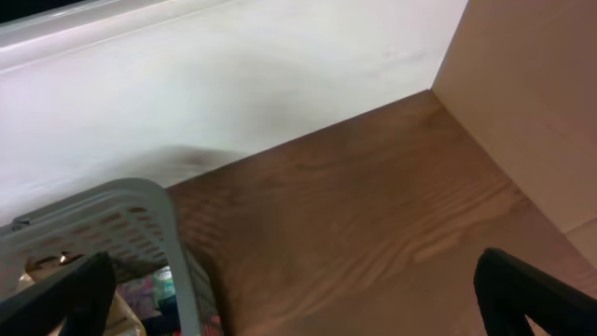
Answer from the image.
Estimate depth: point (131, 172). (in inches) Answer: 23.7
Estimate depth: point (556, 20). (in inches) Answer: 16.6
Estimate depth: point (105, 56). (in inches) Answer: 15.6
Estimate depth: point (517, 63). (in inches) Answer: 19.8
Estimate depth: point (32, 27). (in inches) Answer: 13.9
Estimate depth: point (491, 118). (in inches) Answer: 23.7
